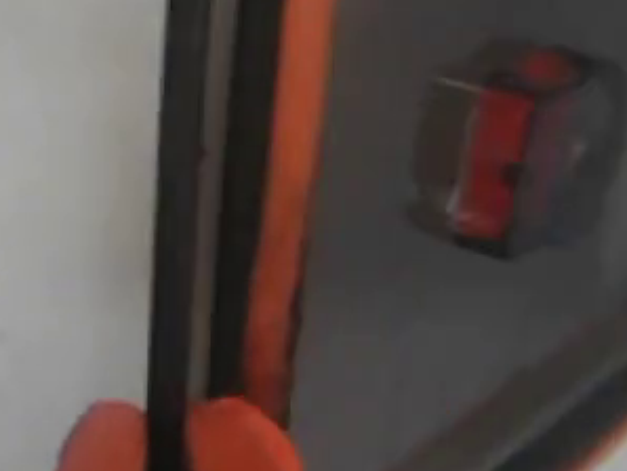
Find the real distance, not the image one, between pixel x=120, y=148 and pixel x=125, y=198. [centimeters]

1.2 cm

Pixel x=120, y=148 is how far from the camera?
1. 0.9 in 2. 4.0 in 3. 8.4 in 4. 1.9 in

3

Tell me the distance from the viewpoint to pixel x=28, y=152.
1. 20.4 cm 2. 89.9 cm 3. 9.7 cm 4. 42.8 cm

1

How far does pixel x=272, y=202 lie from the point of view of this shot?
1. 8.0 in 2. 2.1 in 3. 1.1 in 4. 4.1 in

4

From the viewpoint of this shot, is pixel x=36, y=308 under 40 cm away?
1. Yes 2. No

1

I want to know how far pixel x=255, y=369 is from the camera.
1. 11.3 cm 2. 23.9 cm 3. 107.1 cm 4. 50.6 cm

1

